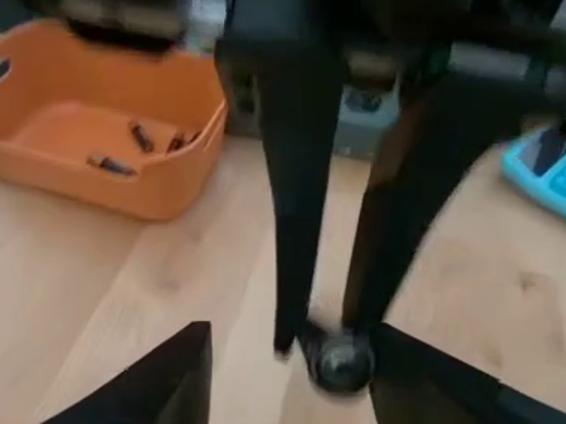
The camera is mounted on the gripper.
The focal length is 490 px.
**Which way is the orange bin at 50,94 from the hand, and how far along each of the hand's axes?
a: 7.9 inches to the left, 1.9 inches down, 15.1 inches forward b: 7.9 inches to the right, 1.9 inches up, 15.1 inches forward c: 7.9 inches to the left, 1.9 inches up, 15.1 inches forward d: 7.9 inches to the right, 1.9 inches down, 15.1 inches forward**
c: 7.9 inches to the left, 1.9 inches up, 15.1 inches forward

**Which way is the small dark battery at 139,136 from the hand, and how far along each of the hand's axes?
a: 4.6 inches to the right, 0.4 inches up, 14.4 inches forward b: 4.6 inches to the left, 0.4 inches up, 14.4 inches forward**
b: 4.6 inches to the left, 0.4 inches up, 14.4 inches forward

